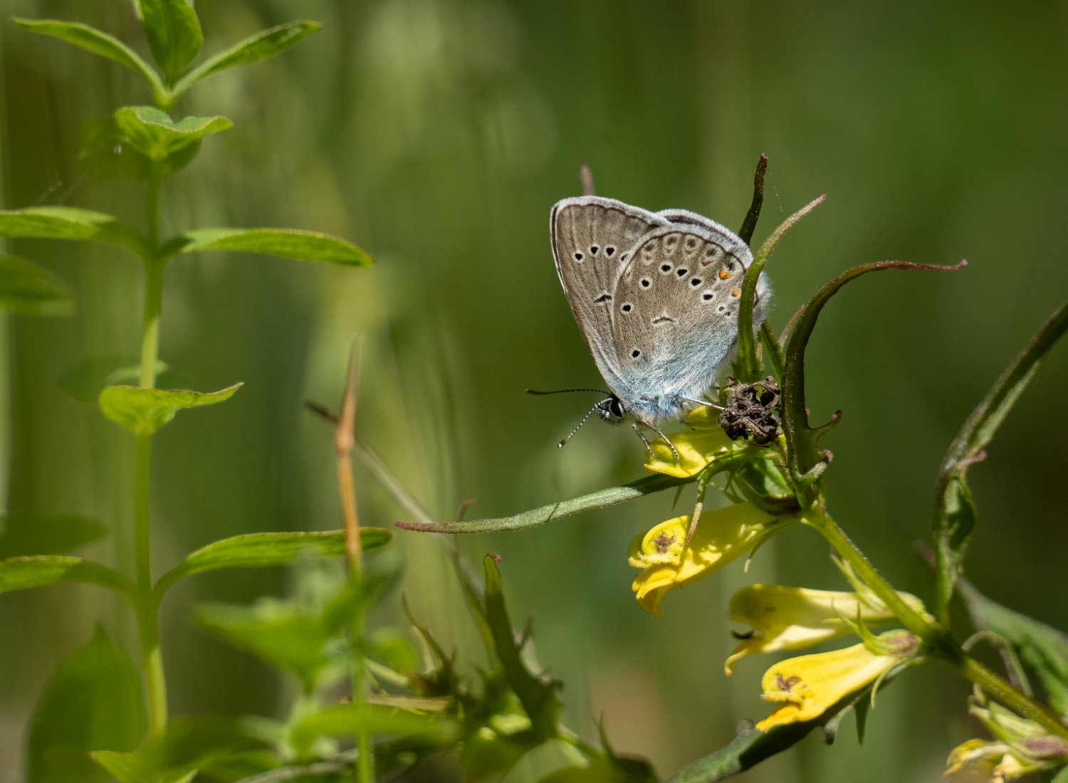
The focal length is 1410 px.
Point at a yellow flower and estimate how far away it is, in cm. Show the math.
Position in the image: (799, 616)
Endpoints: (730, 618), (920, 603)
Apparent size = sqrt((920 - 730)^2 + (618 - 603)^2) = 191 px
Actual size ≈ 1.5 cm
Distance from the camera = focal length * actual size / apparent size = 1410 * 1.5 / 191 = 11.1 cm
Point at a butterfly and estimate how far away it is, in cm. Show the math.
Position in the image: (651, 302)
Endpoints: (614, 200), (689, 409)
Apparent size = sqrt((689 - 614)^2 + (409 - 200)^2) = 222 px
Actual size ≈ 2.2 cm
Distance from the camera = focal length * actual size / apparent size = 1410 * 2.2 / 222 = 14.0 cm
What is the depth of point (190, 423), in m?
0.153
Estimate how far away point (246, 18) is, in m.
0.159
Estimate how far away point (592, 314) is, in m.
0.140
